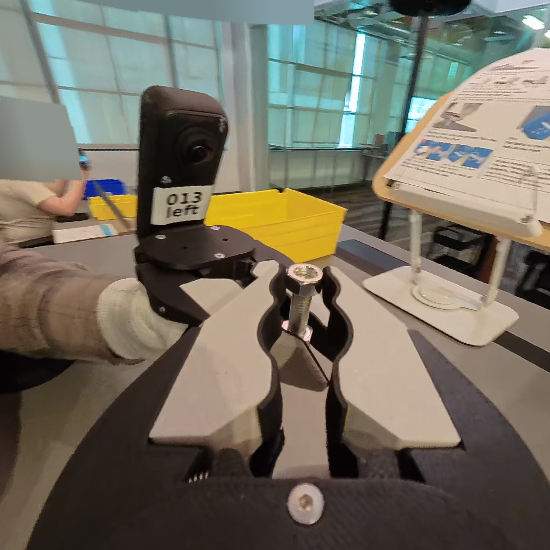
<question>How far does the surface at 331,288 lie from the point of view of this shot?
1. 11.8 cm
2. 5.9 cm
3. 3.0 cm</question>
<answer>1</answer>
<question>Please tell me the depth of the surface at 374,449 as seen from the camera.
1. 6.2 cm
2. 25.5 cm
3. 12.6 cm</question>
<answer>1</answer>
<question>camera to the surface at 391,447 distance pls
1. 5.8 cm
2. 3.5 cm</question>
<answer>1</answer>
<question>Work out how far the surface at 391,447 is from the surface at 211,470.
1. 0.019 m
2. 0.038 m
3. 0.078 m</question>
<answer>2</answer>
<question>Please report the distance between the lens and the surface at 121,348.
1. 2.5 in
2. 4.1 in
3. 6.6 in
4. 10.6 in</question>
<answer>4</answer>
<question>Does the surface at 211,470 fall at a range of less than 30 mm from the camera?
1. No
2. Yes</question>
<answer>1</answer>
